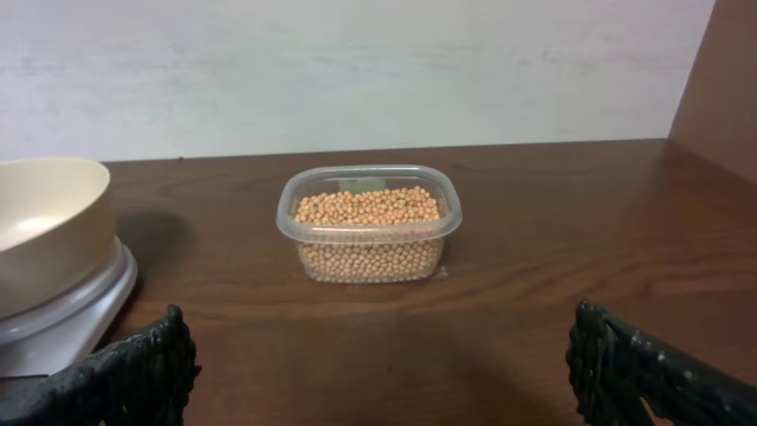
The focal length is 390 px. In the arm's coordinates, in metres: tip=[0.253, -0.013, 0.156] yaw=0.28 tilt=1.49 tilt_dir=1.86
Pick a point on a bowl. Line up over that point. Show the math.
Bowl: pixel (62, 250)
Spot straight below the gripper: below the picture
Gap right in the picture ≈ -0.221 m
Gap up in the picture ≈ 0.148 m
Picture right, in the arm's axes = (cos(yaw), sin(yaw)) = (cos(0.28), sin(0.28)) = (0.961, 0.276)
Picture up, in the arm's axes = (-sin(yaw), cos(yaw)) = (-0.276, 0.961)
Move = gap right · picture right + gap up · picture up = -0.221 · (0.961, 0.276) + 0.148 · (-0.276, 0.961) = (-0.253, 0.081) m
Goal = tip + move = (0.253, -0.013) + (-0.253, 0.081) = (0.000, 0.068) m
Length of the move = √((-0.253)² + 0.081²) = 0.266 m
Already lined up (within 0.02 m)? 0.266 ≥ 0.02, so no
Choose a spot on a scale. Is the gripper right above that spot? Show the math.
Scale: pixel (51, 335)
Spot straight below the gripper: below the picture
Gap right in the picture ≈ -0.241 m
Gap up in the picture ≈ 0.128 m
Picture right, in the arm's axes = (cos(yaw), sin(yaw)) = (cos(0.28), sin(0.28)) = (0.961, 0.276)
Picture up, in the arm's axes = (-sin(yaw), cos(yaw)) = (-0.276, 0.961)
Move = gap right · picture right + gap up · picture up = -0.241 · (0.961, 0.276) + 0.128 · (-0.276, 0.961) = (-0.267, 0.056) m
Goal = tip + move = (0.253, -0.013) + (-0.267, 0.056) = (-0.014, 0.043) m
Length of the move = √((-0.267)² + 0.056²) = 0.273 m
Lined up (within 0.02 m)? 0.273 ≥ 0.02, so no
